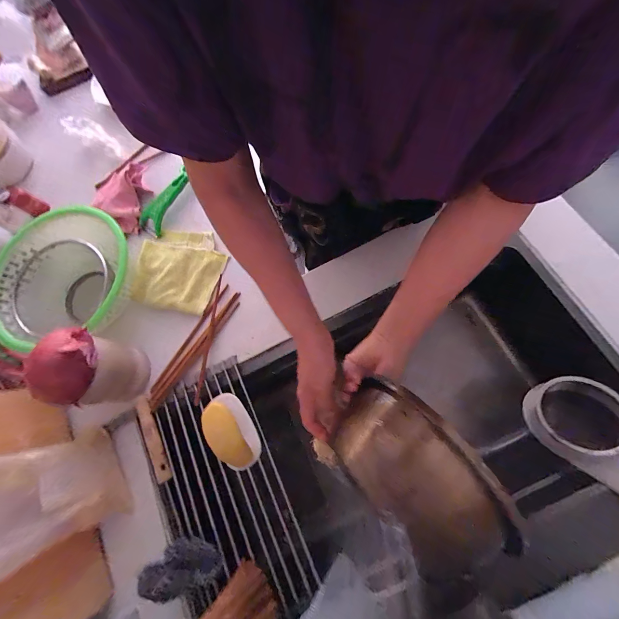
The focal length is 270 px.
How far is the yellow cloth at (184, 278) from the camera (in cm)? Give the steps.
Opposite edges: (132, 271), (224, 271)
Physical size ≈ 18.3 cm
Size in pixels = 224 − 132 = 92 px
Depth = focal length × physical size / size in pixels = 270 × 18.3 / 92 = 53.7 cm
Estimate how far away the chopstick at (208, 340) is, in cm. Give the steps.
Opposite edges: (221, 276), (197, 404)
Physical size ≈ 23.8 cm
Size in pixels = √((221 − 197)² + (404 − 276)²) = 130 px
Depth = focal length × physical size / size in pixels = 270 × 23.8 / 130 = 49.4 cm
